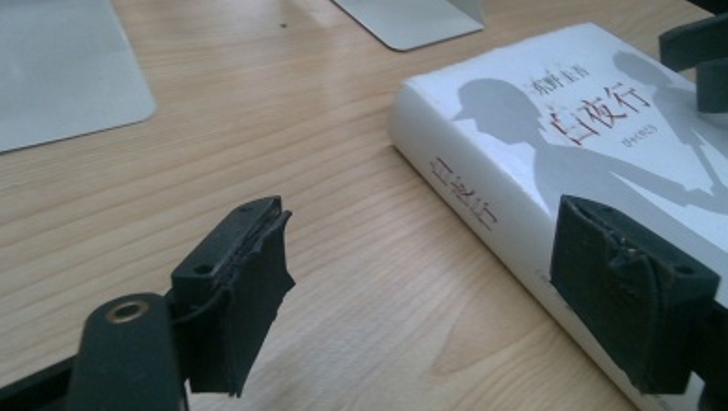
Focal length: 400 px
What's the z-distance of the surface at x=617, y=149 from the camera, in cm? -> approximately 16.4 cm
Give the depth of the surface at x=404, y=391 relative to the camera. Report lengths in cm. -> approximately 13.5 cm
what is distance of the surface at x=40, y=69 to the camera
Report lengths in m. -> approximately 0.201 m
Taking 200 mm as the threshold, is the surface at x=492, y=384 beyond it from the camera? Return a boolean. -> false
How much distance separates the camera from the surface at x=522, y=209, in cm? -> approximately 14.7 cm
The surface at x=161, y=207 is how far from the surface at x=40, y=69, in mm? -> approximately 110 mm
